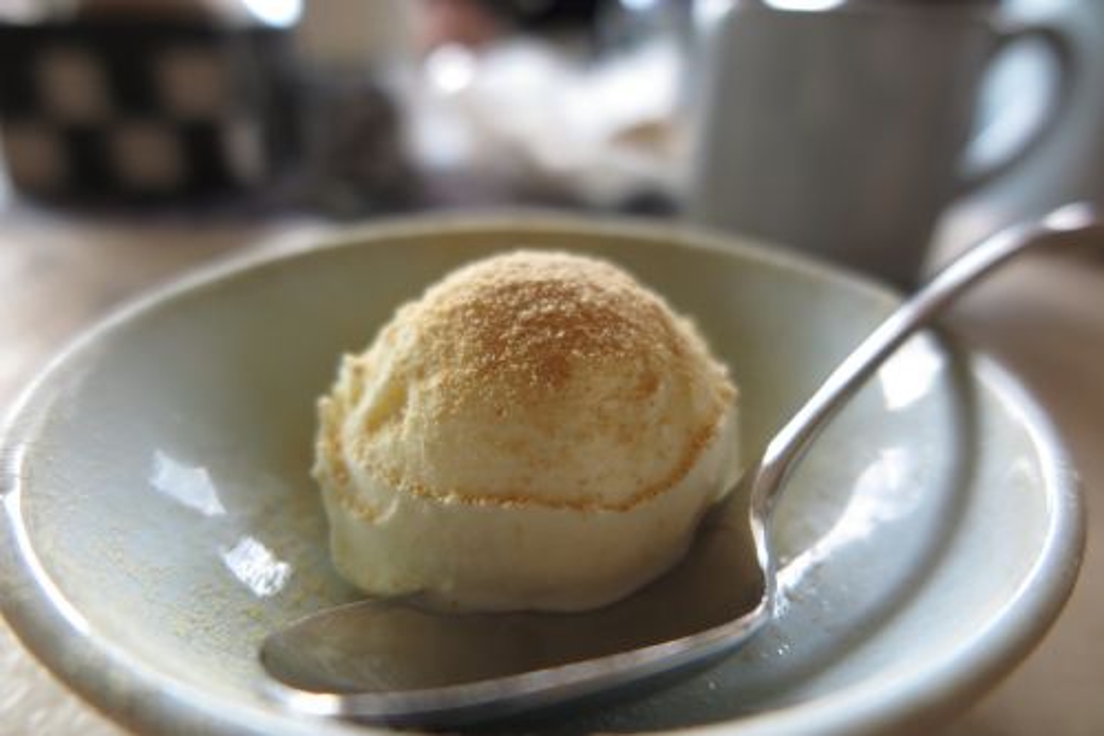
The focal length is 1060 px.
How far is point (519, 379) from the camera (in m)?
0.130
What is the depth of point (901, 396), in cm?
14.6
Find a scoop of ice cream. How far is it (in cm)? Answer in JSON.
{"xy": [524, 438], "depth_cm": 12.8}
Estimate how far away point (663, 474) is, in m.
0.132
